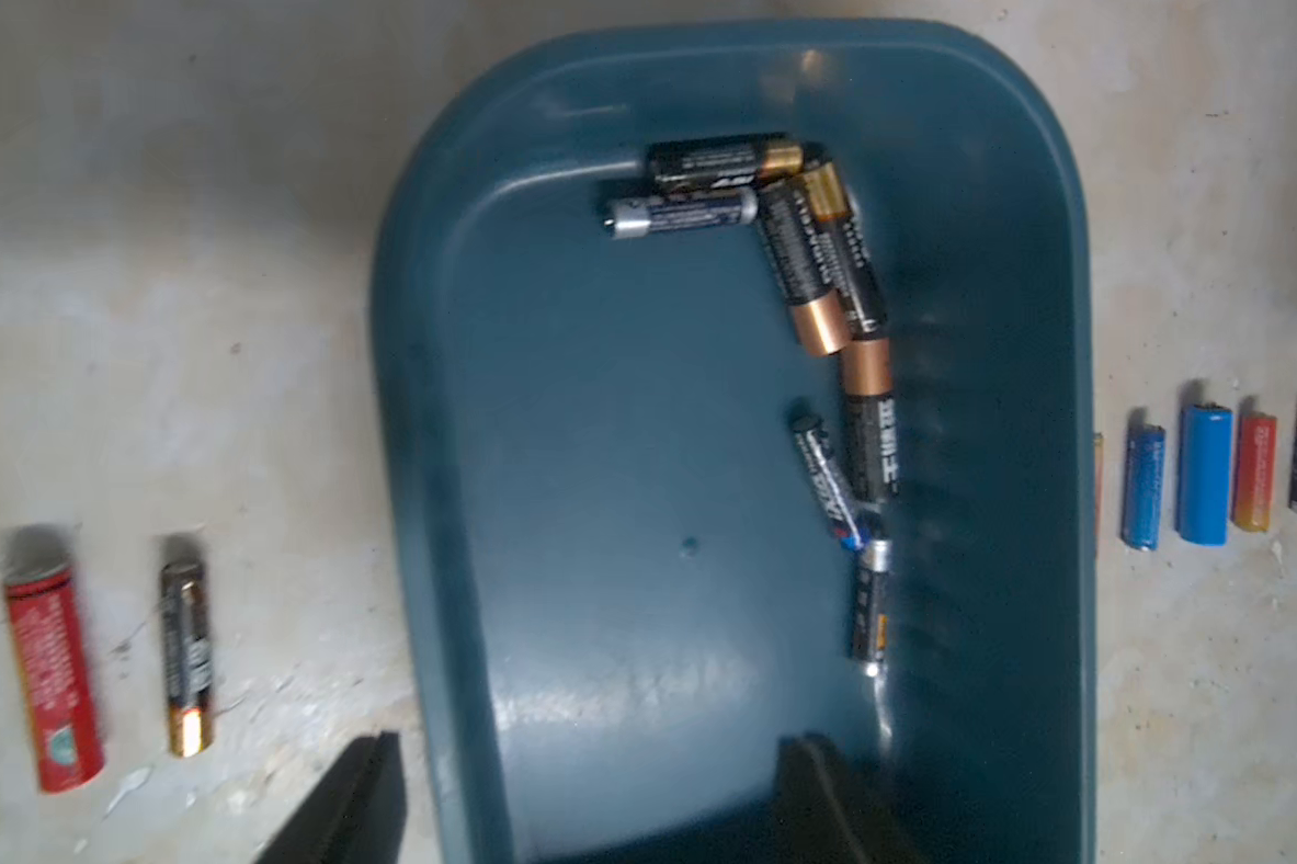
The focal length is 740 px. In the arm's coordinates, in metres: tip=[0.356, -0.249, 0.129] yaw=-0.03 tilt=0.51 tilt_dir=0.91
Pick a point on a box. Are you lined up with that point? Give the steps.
Box: at (1015, 285)
Where the gripper would land: (481, 528)
Gap right in the image ~ 0.130 m
Gap up in the image ~ 0.060 m
Image right, in the arm's axes = (cos(yaw), sin(yaw)) = (cos(-0.03), sin(-0.03)) = (1.000, -0.030)
Image up, in the arm's axes = (-sin(yaw), cos(yaw)) = (0.030, 1.000)
Move = gap right * image right + gap up * image up = 0.130 * (1.000, -0.030) + 0.060 * (0.030, 1.000) = (0.132, 0.056) m
Target = tip + move = (0.356, -0.249) + (0.132, 0.056) = (0.488, -0.193) m
Length of the move = sqrt(0.132**2 + 0.056**2) = 0.143 m
Lined up (within 0.02 m)? 0.143 >= 0.02, so no
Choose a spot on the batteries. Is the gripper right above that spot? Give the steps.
Batteries: at (816, 274)
Where the gripper would land: (481, 528)
Gap right in the image ~ 0.094 m
Gap up in the image ~ 0.064 m
Image right, in the arm's axes = (cos(yaw), sin(yaw)) = (cos(-0.03), sin(-0.03)) = (1.000, -0.030)
Image up, in the arm's axes = (-sin(yaw), cos(yaw)) = (0.030, 1.000)
Move = gap right * image right + gap up * image up = 0.094 * (1.000, -0.030) + 0.064 * (0.030, 1.000) = (0.096, 0.061) m
Target = tip + move = (0.356, -0.249) + (0.096, 0.061) = (0.452, -0.188) m
Length of the move = sqrt(0.096**2 + 0.061**2) = 0.114 m
Lined up (within 0.02 m)? 0.114 >= 0.02, so no
